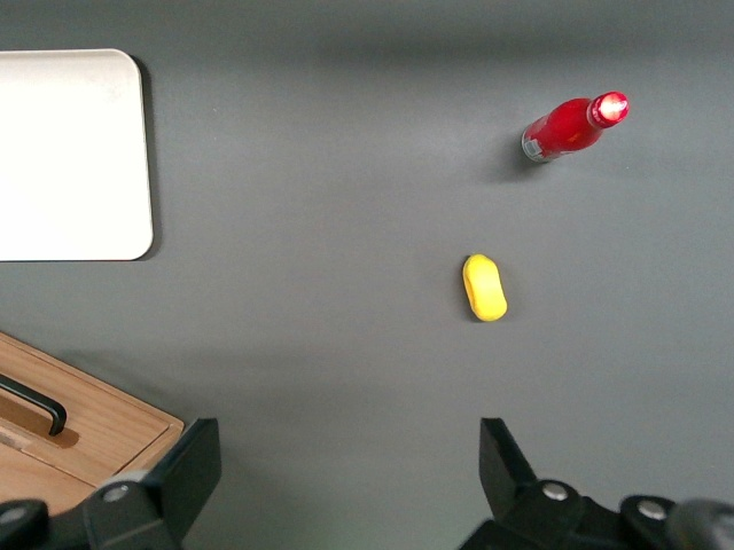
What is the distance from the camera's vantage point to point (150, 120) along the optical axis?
0.561m

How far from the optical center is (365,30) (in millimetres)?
538

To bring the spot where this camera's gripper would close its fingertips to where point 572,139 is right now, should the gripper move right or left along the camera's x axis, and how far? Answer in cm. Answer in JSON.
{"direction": "right", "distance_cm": 20.7}

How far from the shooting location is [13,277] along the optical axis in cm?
59.5

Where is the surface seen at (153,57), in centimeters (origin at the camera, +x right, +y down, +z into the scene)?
(-27.6, -27.4, 55.0)

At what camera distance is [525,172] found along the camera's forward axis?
0.556 meters

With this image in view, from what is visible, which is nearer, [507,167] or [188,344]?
[507,167]

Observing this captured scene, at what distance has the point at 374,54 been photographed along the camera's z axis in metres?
0.542

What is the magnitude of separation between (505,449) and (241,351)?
1.743 ft

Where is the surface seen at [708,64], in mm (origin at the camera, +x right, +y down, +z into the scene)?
(407, -256, 532)

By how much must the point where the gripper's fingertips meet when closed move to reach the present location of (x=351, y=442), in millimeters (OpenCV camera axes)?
(-19, 179, 457)

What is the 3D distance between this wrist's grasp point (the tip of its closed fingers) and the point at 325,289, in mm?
434

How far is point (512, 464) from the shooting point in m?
0.108

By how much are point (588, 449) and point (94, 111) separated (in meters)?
0.796

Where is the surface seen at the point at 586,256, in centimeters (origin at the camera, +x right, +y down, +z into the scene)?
(27.6, -2.5, 56.8)

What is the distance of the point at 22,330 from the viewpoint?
1.985ft

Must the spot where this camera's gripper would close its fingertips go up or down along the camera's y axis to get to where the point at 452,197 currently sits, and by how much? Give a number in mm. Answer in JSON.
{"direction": "up", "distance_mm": 153}

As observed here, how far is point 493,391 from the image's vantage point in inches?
23.46

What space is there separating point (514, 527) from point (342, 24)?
0.582m

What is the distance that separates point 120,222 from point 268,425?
338 mm

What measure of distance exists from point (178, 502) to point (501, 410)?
0.551 metres

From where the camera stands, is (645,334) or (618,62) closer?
(618,62)

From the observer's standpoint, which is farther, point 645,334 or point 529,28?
point 645,334

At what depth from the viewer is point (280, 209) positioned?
57.2cm

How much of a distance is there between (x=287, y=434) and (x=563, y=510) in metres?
0.575
